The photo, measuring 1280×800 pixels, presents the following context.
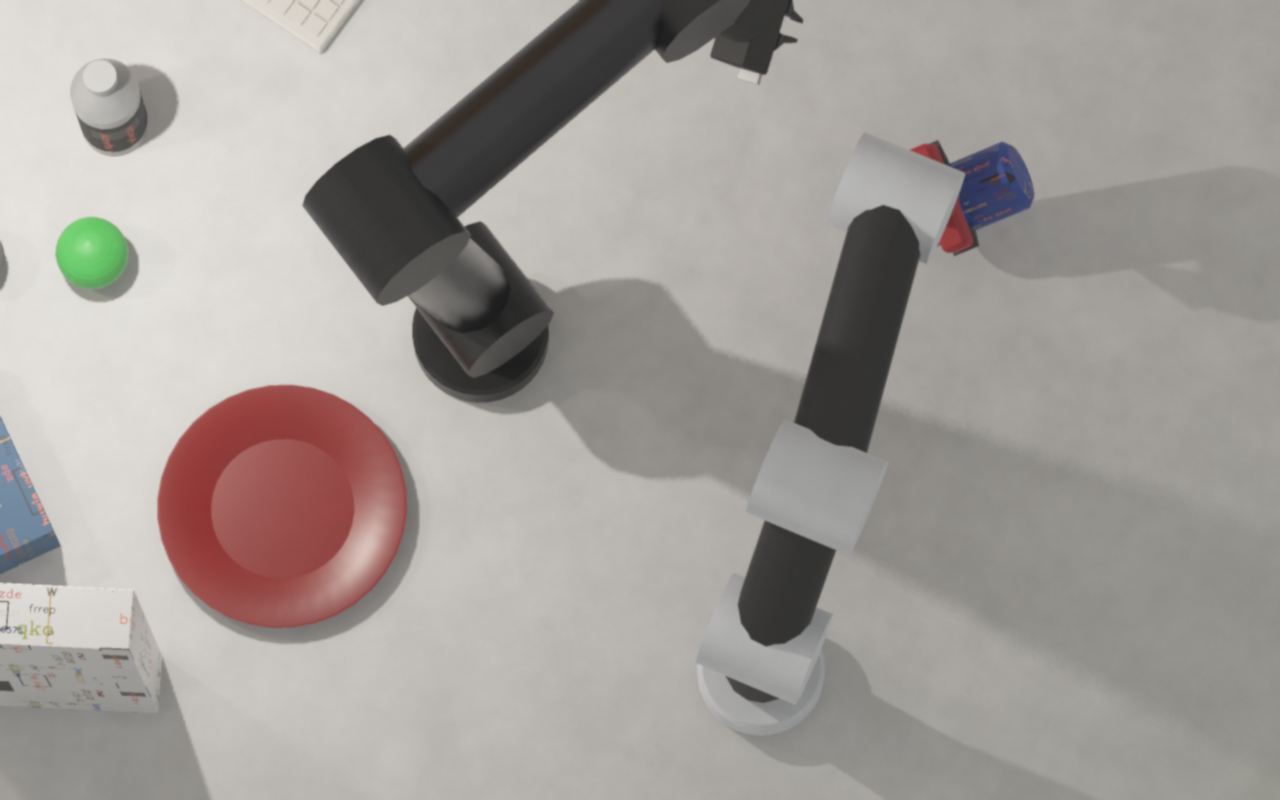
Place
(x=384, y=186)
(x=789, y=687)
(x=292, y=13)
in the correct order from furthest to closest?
1. (x=292, y=13)
2. (x=789, y=687)
3. (x=384, y=186)

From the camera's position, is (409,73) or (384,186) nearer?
(384,186)

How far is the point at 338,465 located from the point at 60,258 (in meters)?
0.317

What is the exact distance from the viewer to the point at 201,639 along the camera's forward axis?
15.808 ft

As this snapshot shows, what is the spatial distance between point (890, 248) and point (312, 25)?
672 mm

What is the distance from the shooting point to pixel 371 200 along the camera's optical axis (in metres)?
4.301

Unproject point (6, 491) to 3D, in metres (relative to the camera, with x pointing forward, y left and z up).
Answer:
(4.788, 0.571, -0.082)

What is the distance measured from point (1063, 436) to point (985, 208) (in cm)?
23.1

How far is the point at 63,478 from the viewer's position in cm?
485.5

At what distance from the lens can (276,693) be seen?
4806 millimetres

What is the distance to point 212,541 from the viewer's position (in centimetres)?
483.5

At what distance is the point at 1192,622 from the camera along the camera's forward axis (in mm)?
4823

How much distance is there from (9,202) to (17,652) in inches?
21.29

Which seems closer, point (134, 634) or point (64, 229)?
point (134, 634)

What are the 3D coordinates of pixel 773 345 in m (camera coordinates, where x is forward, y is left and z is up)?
(4.887, -0.123, 0.050)

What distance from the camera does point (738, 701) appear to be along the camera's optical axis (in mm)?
4769

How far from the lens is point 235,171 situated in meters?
4.927
